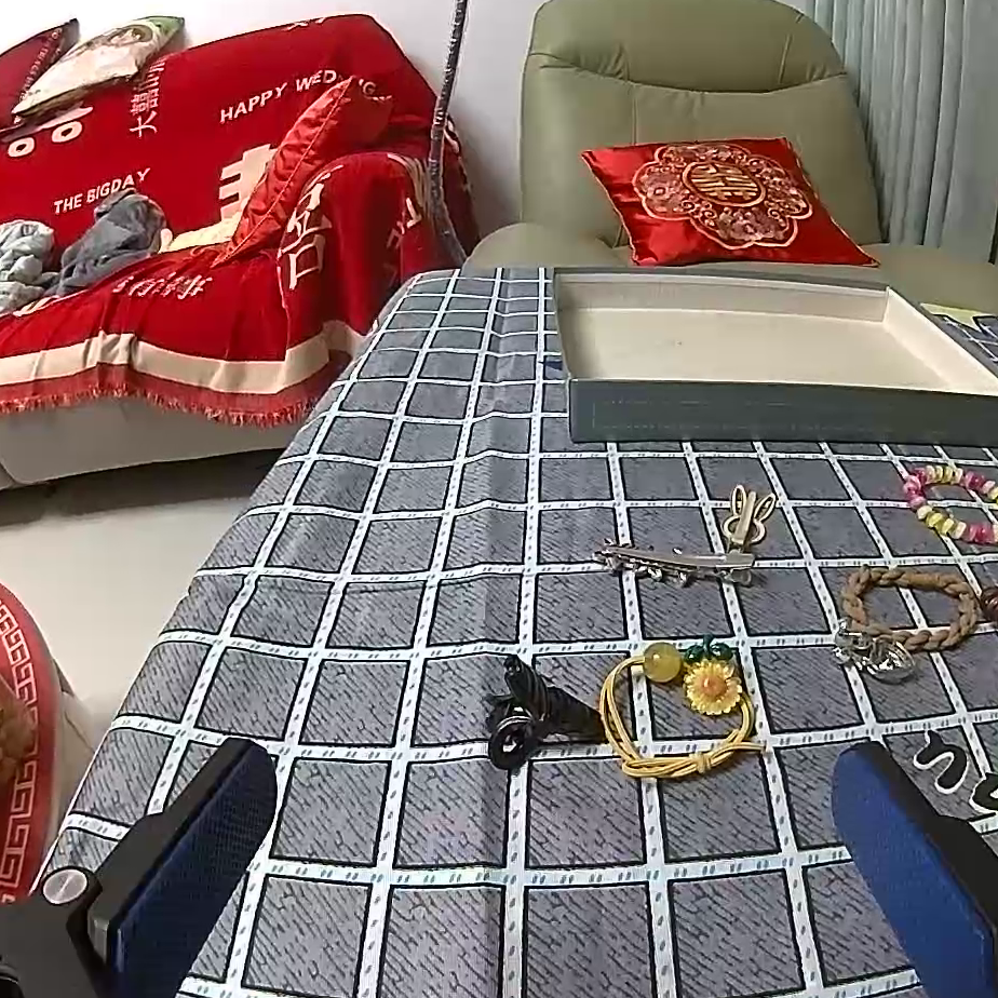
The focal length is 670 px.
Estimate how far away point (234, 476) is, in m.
1.313
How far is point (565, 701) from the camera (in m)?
0.202
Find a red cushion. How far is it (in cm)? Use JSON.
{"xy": [690, 201], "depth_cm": 95.7}
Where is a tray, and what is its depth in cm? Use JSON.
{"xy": [672, 358], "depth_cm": 41.5}
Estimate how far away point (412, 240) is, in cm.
89.2
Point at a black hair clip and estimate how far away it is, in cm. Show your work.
Position in the image: (534, 709)
Edges: (503, 769), (560, 688)
Size in the image = √((560 - 503)² + (769 - 688)²) = 99 px
Physical size ≈ 3.1 cm
Distance from the camera = focal length × physical size / size in the image = 670 × 3.1 / 99 = 21.0 cm
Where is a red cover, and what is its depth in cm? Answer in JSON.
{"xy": [192, 133], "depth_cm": 120.3}
